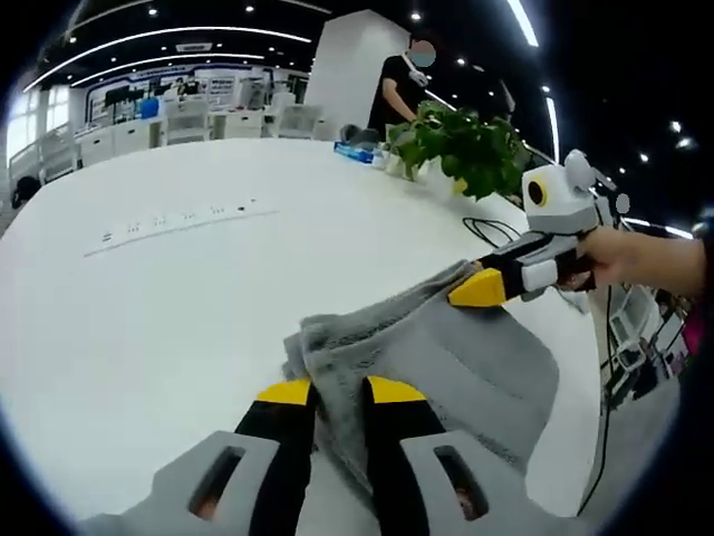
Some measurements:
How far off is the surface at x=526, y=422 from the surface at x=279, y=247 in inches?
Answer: 11.2 in
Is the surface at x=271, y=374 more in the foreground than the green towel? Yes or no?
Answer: Not in this picture
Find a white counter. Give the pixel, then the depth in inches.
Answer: x=167, y=302, 6.1 in
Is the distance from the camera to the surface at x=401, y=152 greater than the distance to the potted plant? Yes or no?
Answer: Yes
